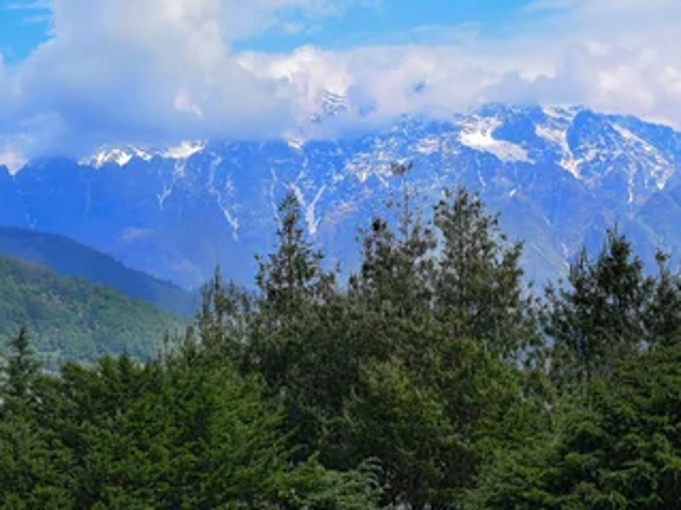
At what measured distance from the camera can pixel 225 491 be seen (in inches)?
1048

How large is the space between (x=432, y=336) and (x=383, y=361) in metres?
2.05

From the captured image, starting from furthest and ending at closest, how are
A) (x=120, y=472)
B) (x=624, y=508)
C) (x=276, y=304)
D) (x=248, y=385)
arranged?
1. (x=276, y=304)
2. (x=248, y=385)
3. (x=120, y=472)
4. (x=624, y=508)

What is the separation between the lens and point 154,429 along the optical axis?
1071 inches

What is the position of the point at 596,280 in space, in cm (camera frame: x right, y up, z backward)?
(1025, -103, -4397)

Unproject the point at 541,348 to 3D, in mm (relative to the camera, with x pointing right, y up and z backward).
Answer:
(7303, -3412, -40195)

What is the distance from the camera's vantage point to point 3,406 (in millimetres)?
38390

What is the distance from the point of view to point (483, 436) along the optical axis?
30.5 metres

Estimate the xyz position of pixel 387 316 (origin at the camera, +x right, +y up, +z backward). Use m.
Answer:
(1.66, -2.17, -39.04)

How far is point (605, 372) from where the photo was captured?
1357 inches

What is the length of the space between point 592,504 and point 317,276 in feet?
104

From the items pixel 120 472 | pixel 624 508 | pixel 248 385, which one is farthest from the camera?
pixel 248 385

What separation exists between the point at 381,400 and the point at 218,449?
19.8ft

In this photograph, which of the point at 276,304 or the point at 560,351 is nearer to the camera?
the point at 560,351

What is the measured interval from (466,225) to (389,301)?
718 cm

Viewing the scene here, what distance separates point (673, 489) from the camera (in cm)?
2099

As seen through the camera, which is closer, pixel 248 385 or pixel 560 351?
pixel 248 385

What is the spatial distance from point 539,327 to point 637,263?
484 centimetres

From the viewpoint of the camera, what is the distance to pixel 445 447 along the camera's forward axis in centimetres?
3087

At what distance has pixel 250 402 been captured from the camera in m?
30.2

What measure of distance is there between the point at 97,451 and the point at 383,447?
864 cm

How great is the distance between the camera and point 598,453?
2239cm

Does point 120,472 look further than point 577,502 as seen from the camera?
Yes
